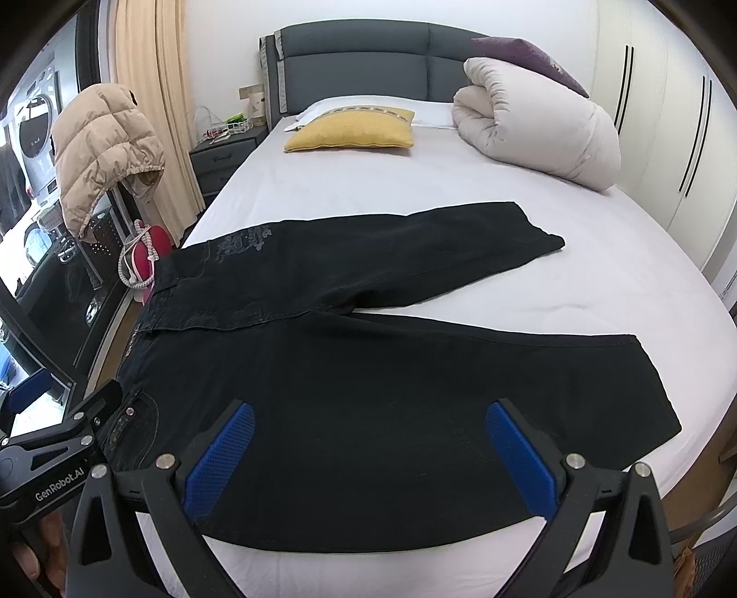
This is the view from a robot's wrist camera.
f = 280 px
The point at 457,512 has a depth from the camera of 182 mm.
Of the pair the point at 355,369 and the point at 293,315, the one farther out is the point at 293,315.
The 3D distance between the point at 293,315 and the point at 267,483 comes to 187 mm.
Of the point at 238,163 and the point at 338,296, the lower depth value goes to the point at 338,296.
